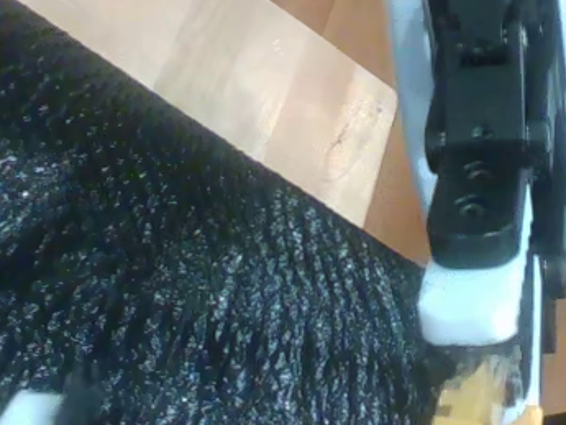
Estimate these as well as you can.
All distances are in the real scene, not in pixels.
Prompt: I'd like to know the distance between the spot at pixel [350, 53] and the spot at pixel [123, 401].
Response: ~1.552 m

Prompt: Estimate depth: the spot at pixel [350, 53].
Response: ~1.957 m

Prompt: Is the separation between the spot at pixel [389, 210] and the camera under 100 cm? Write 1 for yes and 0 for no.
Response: 0

